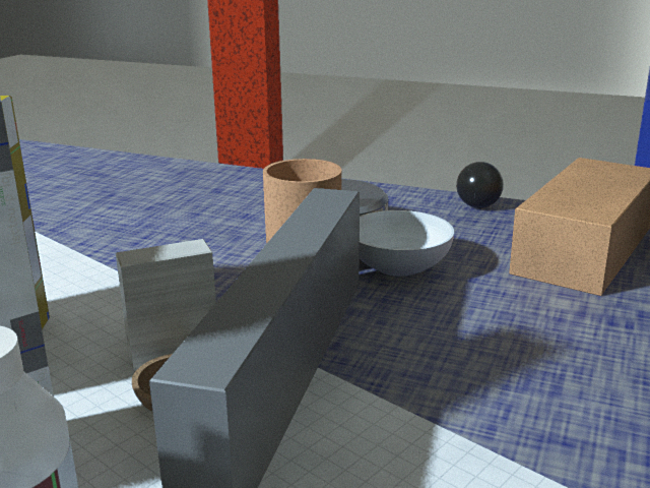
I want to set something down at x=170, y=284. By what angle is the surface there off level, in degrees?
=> 90
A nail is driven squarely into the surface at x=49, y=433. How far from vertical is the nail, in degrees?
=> 60
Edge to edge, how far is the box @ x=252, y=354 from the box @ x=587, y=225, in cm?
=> 11.6
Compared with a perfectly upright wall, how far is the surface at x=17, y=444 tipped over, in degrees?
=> 30
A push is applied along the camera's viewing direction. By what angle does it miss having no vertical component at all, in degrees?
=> 23
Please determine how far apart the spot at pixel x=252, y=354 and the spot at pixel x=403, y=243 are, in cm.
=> 29.6
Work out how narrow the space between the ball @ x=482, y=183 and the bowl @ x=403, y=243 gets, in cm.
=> 9.7
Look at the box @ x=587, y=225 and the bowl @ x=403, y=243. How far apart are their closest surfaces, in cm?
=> 4.3
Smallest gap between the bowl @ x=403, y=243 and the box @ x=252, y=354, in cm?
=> 0.8
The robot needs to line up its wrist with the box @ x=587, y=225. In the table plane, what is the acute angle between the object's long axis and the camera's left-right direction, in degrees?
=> 56
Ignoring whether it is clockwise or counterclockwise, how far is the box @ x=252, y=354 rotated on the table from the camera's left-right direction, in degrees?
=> 75
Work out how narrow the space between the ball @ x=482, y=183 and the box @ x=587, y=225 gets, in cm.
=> 5.7
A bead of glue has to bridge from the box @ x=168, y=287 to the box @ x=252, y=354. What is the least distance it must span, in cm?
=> 2.9
